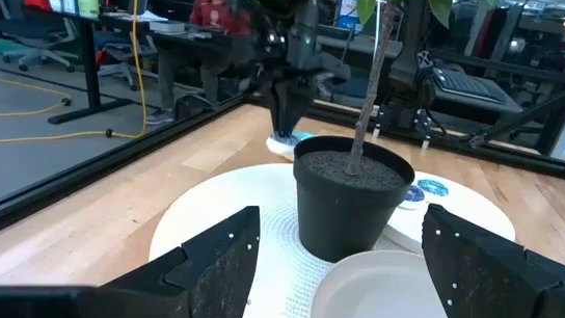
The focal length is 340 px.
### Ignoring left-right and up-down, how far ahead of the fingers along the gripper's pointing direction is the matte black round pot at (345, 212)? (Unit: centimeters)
It's 17.2 cm.

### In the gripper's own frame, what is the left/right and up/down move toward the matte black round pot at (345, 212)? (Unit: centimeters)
Go 1.9 cm to the right and 8.8 cm down.

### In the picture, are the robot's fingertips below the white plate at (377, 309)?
No.

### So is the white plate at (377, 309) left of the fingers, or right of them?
Right, no doubt.

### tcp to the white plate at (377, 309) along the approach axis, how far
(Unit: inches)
That'd be 5.4 in.

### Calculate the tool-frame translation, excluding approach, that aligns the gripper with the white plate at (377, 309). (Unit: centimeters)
To center the white plate at (377, 309) on the tool axis, the gripper moves 4.6 cm to the right and 16.4 cm down.

